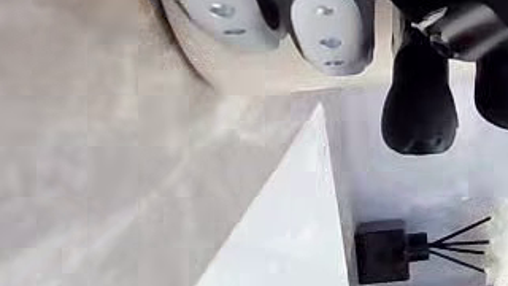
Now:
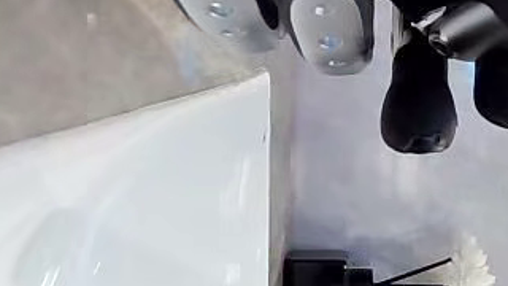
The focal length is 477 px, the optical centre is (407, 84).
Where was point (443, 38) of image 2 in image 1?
on the gripper
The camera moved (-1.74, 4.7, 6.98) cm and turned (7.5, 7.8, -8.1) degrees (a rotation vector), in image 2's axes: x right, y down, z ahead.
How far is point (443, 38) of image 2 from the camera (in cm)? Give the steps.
Match in image 1: it moves with the camera, so can't triangulate
Estimated depth ≈ 9.6 cm
